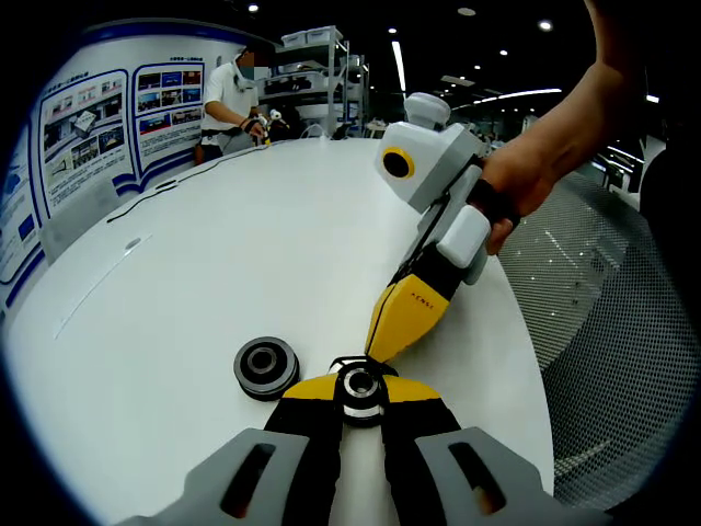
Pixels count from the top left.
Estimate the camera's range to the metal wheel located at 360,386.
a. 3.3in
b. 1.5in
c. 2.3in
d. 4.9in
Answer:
d.
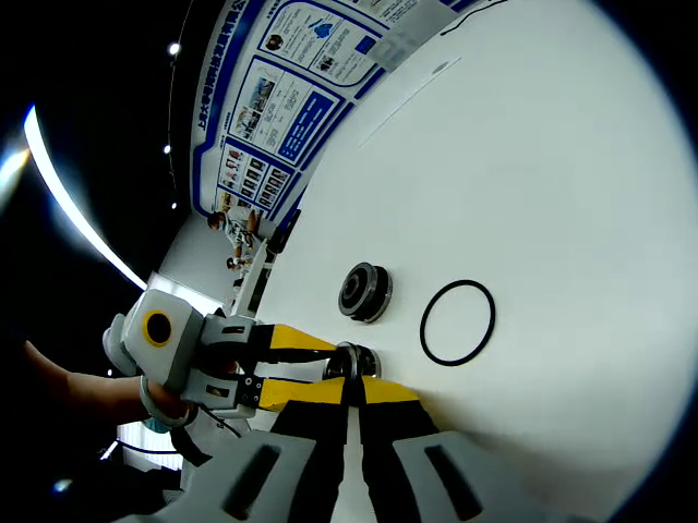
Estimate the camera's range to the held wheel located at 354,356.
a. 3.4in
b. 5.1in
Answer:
b.
